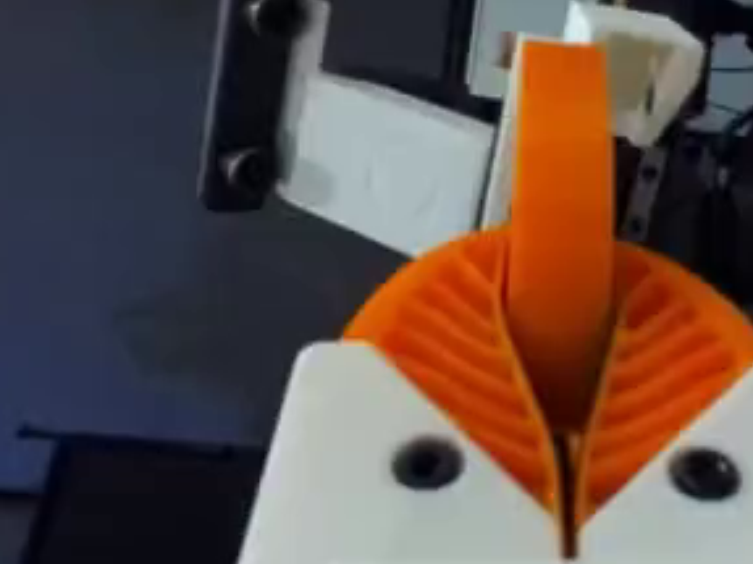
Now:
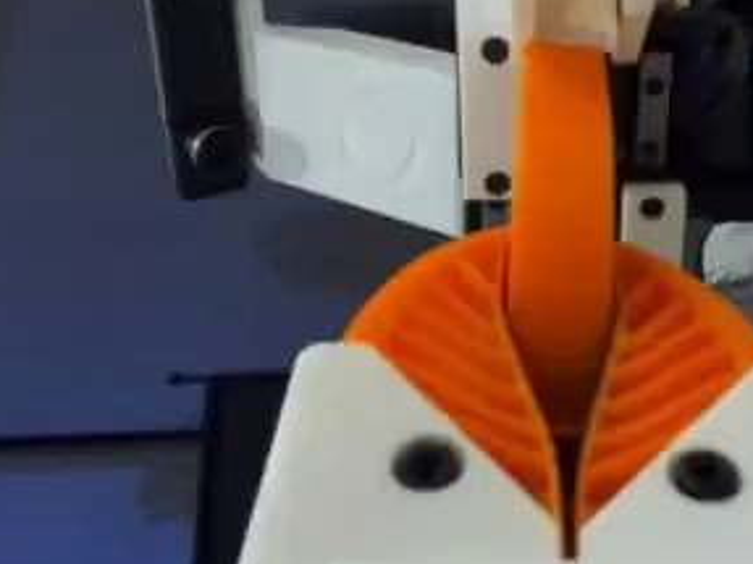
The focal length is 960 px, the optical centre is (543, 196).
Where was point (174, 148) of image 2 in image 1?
[209, 163]
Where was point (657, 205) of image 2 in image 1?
hidden
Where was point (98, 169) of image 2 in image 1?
out of view
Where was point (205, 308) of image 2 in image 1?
[67, 363]
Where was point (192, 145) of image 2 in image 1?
[229, 164]
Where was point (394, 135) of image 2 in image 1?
[417, 177]
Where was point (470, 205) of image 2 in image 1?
hidden
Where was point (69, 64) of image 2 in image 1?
out of view
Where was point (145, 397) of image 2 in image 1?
out of view
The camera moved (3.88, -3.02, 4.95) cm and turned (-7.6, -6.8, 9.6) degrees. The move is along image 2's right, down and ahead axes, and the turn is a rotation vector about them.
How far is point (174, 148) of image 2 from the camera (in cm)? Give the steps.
Same point in image 1: (209, 163)
Lens distortion: small
With the camera's turn undone = (209, 163) rotated by (7.6, 6.8, -9.6) degrees = (318, 84)
Shift in x = 318 − 174 = 144 px
Pixels from centre = 318 − 543 = -225 px
Depth = (focal length × move right − pixels from centre × move ahead) ÷ shift = (960 × 3.88 − (-225) × 4.95) ÷ 144 = (3724.8 − (-1113.75)) ÷ 144 = 4838.55 ÷ 144 = 33.6 cm
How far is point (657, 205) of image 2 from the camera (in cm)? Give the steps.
Same point in image 1: hidden, so can't triangulate
Estimated depth ≈ 29.7 cm
